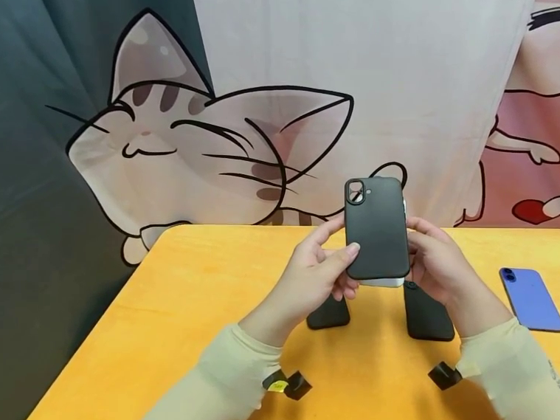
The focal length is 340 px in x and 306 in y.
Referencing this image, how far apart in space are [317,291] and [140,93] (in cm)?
54.2

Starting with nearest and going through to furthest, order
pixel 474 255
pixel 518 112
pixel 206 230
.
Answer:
1. pixel 518 112
2. pixel 474 255
3. pixel 206 230

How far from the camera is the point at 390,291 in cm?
60.1

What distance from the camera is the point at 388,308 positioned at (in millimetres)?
580

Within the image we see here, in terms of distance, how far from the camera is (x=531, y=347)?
336mm

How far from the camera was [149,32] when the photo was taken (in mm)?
615

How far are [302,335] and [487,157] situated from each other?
1.673 ft

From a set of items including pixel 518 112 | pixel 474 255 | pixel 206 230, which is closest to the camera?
pixel 518 112

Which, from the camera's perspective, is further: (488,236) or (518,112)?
(488,236)

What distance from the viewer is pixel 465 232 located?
0.738 meters

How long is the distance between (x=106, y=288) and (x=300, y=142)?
47.0 cm

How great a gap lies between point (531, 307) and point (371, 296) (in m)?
0.273

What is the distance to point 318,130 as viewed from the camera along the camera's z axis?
2.148 feet

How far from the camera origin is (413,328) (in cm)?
53.1

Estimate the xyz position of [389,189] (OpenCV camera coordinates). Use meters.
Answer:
(0.139, -0.029, 0.426)

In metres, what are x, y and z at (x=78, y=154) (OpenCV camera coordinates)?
(-0.341, -0.106, 0.642)

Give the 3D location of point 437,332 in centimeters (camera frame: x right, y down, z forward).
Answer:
(24.5, 21.1, 50.5)

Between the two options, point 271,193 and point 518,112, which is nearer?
point 518,112

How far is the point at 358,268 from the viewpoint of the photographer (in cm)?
39.0

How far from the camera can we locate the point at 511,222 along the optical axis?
2.361ft

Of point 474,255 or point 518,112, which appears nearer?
point 518,112

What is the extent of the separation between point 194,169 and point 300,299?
496 mm

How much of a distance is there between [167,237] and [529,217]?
0.825 meters
